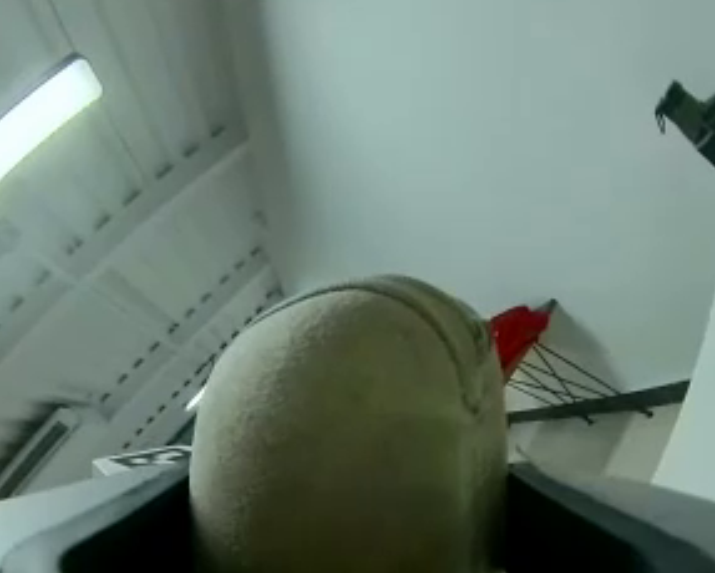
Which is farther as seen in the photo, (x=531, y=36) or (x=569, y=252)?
(x=569, y=252)

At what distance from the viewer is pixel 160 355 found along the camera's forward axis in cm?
339.0

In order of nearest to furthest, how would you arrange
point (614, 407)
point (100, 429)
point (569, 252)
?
point (569, 252)
point (614, 407)
point (100, 429)

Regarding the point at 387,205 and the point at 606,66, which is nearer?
the point at 606,66

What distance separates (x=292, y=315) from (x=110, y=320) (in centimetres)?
307.5

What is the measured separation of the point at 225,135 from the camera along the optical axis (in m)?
2.26

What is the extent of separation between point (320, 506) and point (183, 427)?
17.734 ft

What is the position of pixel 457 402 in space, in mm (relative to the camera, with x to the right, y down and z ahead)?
(25, 28, 89)

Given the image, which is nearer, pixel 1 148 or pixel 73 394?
pixel 1 148

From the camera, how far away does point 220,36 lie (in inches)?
67.62

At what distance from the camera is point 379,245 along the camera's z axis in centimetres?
218.0

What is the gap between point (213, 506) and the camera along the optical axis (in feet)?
0.25

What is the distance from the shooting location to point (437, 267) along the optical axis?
6.415ft

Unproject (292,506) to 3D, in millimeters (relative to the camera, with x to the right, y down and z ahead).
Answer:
(-13, 47, 73)

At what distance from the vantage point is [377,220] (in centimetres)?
200.7

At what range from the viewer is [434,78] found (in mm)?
1150

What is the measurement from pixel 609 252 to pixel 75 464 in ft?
14.63

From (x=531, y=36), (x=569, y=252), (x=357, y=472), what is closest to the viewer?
(x=357, y=472)

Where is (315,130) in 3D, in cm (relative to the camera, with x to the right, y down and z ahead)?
(-21.0, -78.9, 180.5)

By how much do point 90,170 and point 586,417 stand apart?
3.13 metres

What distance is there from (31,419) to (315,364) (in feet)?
11.91

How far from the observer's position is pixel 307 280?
3555 mm

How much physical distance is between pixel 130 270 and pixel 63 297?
1.918 ft
